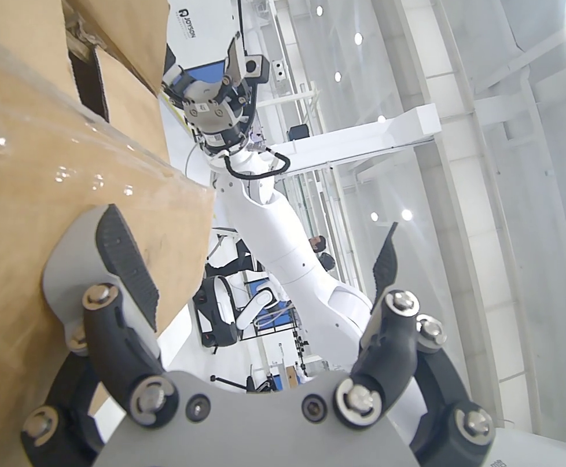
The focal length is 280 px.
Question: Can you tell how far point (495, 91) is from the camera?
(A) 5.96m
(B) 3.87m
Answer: (A) 5.96m

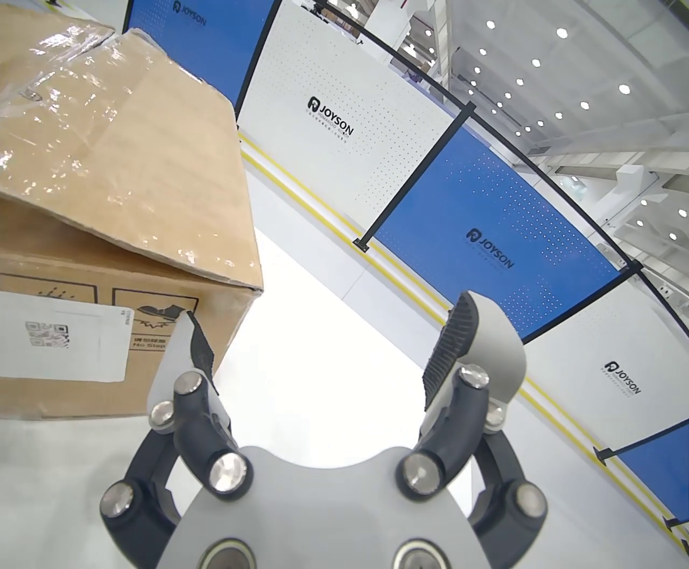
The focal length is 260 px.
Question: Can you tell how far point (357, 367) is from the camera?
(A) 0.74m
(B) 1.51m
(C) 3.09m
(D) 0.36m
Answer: (D) 0.36m

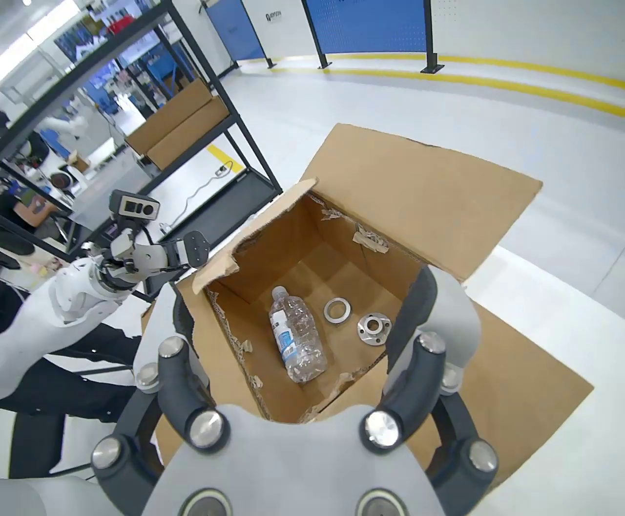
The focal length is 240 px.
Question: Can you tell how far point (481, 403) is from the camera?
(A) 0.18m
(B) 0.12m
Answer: (A) 0.18m

